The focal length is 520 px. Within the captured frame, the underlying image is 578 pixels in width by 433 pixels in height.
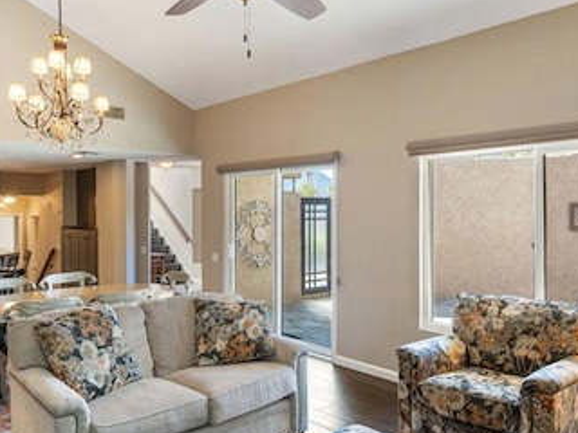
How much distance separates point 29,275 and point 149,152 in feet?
16.0

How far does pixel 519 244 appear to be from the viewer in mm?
4234

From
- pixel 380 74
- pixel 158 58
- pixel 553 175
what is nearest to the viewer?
pixel 553 175

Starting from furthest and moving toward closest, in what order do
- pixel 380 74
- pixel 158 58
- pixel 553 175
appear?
pixel 158 58, pixel 380 74, pixel 553 175

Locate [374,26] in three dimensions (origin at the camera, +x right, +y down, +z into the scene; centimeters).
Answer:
(70, -160, 450)

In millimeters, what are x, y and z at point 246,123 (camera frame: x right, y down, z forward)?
(-533, -1105, 6181)

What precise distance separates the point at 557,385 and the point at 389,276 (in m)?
2.18

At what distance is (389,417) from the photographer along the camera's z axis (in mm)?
3875

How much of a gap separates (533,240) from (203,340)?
2601mm

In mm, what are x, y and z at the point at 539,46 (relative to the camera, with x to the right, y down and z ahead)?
(1781, -1225, 3954)

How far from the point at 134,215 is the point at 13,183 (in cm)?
352

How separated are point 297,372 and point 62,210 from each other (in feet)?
21.9

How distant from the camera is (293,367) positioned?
333cm

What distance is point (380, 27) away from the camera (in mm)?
4511

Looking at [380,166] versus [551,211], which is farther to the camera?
[380,166]

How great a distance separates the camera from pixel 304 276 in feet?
19.5

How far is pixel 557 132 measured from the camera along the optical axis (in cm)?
382

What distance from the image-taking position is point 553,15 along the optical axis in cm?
388

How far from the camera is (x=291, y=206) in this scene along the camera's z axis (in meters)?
5.92

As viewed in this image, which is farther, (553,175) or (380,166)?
(380,166)

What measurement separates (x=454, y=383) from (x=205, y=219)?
4.30 m

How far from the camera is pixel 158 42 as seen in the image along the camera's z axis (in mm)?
5492

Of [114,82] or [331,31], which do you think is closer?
[331,31]
